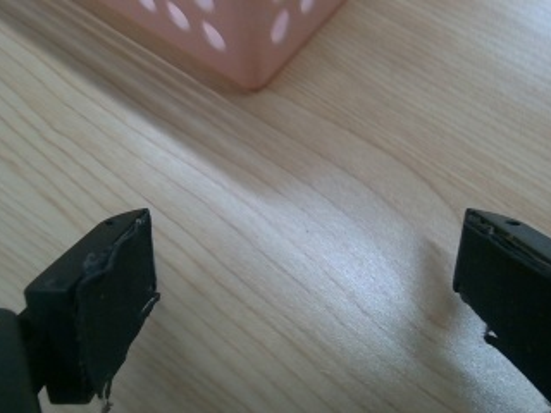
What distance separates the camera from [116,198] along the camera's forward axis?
0.12 m

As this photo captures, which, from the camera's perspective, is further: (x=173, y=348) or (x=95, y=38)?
(x=95, y=38)

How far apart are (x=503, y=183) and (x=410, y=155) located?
30 mm

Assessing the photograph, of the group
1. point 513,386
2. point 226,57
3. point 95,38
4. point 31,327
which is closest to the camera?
point 31,327

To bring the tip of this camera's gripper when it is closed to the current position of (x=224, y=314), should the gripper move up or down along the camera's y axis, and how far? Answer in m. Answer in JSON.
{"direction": "down", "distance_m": 0.025}

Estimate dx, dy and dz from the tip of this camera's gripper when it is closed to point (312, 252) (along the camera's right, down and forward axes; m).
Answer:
(0.004, 0.007, 0.001)

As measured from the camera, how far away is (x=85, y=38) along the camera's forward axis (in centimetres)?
14.7

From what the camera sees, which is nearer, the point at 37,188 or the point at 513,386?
the point at 513,386

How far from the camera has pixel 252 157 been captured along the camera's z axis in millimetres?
125

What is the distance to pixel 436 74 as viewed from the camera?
133 millimetres

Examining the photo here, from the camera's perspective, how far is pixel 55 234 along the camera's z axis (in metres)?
0.12

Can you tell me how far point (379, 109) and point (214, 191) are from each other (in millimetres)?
63

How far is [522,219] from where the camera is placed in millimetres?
114

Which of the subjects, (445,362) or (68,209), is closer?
(445,362)

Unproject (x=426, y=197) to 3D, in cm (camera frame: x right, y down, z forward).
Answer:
(4.7, -0.3, 11.8)

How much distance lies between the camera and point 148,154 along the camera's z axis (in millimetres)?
128

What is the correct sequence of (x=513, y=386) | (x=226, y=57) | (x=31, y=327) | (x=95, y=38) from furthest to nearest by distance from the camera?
(x=95, y=38) > (x=226, y=57) > (x=513, y=386) > (x=31, y=327)

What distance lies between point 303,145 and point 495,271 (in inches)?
2.73

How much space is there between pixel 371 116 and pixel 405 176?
0.02 meters

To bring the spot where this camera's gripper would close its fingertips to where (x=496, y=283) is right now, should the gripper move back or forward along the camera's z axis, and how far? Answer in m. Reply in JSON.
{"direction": "back", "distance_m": 0.036}

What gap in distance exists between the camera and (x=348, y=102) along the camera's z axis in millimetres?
131

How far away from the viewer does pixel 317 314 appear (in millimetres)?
108

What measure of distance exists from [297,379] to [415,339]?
1.37 inches

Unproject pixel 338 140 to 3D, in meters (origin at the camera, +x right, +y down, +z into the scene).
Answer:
(0.021, -0.022, 0.126)

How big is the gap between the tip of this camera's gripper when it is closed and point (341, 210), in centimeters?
1.5

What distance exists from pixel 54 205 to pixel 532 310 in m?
0.13

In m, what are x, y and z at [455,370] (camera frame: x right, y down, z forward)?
(0.049, 0.045, 0.101)
